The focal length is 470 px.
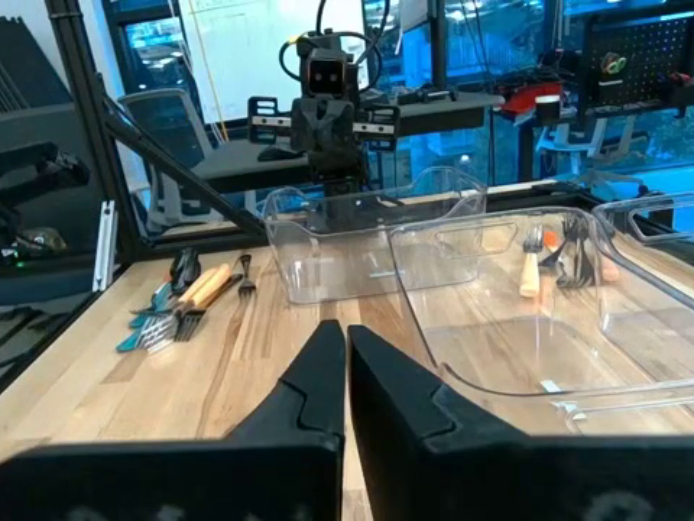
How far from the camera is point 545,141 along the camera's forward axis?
3431mm

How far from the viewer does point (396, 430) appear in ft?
0.223

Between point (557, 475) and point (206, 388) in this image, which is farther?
point (206, 388)

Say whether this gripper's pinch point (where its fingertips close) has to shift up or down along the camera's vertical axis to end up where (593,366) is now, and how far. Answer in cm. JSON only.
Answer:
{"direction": "down", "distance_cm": 6.6}

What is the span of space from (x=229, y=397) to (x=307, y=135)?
29.2cm

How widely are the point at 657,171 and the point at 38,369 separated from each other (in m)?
4.060

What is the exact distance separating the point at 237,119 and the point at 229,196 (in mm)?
2259

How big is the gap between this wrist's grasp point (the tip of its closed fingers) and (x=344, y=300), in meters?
0.434

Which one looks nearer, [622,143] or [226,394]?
[226,394]

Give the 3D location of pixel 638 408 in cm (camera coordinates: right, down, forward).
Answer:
(20.1, 10.3, 33.9)

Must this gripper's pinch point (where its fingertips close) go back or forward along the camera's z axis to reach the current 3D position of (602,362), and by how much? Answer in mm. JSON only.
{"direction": "forward", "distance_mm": 281}

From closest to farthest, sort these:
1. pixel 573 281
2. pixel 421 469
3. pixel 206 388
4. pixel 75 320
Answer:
pixel 421 469, pixel 206 388, pixel 573 281, pixel 75 320

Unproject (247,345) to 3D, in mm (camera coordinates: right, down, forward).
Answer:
(-102, 86, 470)

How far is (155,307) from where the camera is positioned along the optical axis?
1.806 ft

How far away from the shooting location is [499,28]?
3366mm

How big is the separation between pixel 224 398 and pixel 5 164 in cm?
65.0

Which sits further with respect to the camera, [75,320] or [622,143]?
[622,143]

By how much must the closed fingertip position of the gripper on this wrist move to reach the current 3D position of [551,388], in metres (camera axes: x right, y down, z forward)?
(0.153, 0.079, 0.259)

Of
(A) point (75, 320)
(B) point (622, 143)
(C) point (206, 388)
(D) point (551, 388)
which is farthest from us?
(B) point (622, 143)

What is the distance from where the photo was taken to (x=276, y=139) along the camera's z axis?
58.2 centimetres

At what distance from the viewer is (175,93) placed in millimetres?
2012

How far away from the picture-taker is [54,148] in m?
0.845

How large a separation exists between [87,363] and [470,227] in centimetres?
44.1

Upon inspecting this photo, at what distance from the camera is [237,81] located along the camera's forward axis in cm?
312.1

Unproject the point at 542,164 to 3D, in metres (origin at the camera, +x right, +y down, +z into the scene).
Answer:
(1.452, -0.720, 3.615)

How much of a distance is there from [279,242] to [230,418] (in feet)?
0.677

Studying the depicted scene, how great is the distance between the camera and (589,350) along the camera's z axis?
1.341ft
